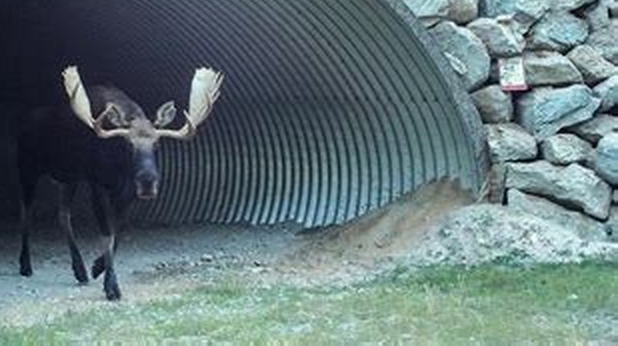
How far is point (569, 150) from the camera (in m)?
9.961
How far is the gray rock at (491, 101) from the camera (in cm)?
1006.2
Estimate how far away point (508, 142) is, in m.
9.969
